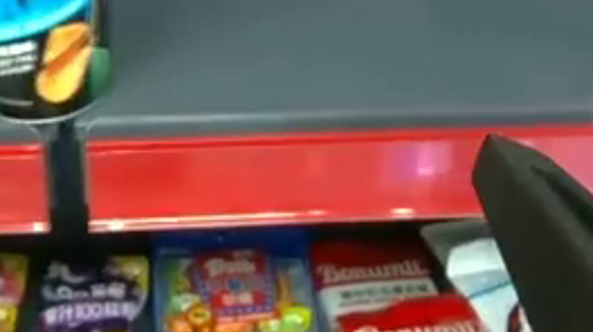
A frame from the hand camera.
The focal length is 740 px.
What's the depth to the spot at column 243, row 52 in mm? 366mm
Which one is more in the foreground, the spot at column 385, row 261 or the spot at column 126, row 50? the spot at column 126, row 50
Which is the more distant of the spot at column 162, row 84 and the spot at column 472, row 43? the spot at column 472, row 43
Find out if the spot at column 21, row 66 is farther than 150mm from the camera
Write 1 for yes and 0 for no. 1
